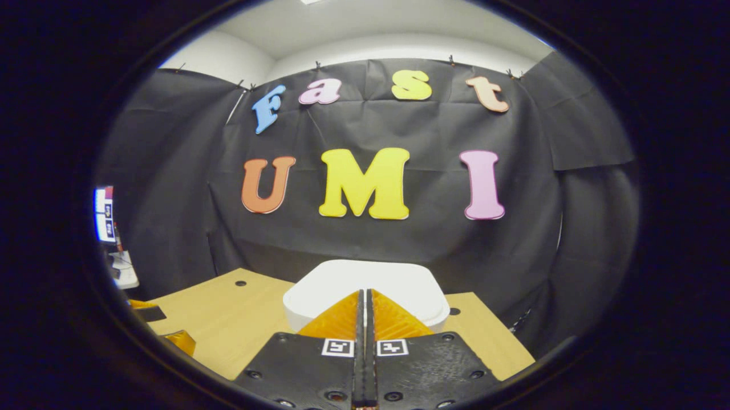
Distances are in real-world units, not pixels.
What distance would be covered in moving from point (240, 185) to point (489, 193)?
1113 millimetres

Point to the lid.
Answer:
(399,282)

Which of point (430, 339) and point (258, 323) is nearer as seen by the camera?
point (430, 339)

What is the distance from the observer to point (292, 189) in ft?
2.394

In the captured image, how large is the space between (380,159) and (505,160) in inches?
19.95

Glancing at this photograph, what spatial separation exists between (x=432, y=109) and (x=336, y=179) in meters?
0.532

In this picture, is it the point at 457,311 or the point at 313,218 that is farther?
the point at 313,218

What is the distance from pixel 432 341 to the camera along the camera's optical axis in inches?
2.44

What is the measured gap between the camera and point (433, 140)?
2.069ft

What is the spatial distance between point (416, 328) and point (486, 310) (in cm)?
64.2

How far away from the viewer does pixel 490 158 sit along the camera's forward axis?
1.831ft

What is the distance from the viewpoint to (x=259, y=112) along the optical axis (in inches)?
29.96

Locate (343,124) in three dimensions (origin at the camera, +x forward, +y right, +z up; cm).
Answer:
(69.4, -10.3, 41.5)

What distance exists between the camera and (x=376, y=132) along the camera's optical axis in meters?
0.673

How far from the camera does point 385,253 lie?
0.660 m

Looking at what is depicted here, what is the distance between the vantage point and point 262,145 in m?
0.754

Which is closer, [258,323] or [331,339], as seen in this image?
[331,339]

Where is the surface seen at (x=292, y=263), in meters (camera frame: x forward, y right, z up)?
(0.720, -0.324, -0.258)
